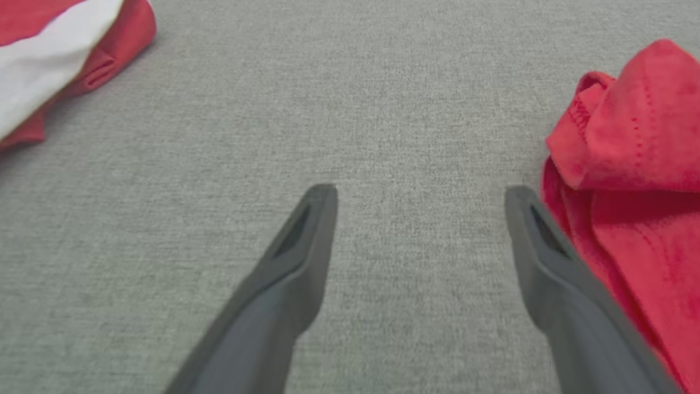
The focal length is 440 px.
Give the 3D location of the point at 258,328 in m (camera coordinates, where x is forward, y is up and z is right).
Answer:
(0.076, -0.021, -0.014)

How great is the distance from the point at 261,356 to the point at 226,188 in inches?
4.43

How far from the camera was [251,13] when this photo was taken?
28.4cm

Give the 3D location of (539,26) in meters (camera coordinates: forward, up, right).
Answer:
(0.225, 0.095, 0.105)

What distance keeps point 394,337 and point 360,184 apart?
0.200 ft

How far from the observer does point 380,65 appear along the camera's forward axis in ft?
0.72

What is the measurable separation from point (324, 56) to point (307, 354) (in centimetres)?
15.7

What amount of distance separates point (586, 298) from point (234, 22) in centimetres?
26.5

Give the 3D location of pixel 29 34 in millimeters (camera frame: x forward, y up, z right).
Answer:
(231, 79, -153)

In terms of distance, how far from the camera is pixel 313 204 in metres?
0.10

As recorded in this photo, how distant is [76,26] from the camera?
0.765ft

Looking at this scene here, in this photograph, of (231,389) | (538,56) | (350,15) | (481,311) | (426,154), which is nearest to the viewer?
(231,389)

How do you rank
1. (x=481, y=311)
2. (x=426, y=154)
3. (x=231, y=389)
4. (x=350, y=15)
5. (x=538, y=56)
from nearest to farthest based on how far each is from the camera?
(x=231, y=389) → (x=481, y=311) → (x=426, y=154) → (x=538, y=56) → (x=350, y=15)

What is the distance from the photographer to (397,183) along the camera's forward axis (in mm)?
165

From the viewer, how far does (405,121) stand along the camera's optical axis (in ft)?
0.62

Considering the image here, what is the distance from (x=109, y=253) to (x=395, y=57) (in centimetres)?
15.0

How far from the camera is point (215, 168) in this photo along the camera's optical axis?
18.5 centimetres

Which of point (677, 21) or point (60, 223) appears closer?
point (60, 223)

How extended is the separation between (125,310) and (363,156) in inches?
3.66

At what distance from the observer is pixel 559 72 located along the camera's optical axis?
7.67 inches

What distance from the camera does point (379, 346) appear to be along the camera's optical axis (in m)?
0.13

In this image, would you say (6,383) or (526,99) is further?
(526,99)

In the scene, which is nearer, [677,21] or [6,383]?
[6,383]
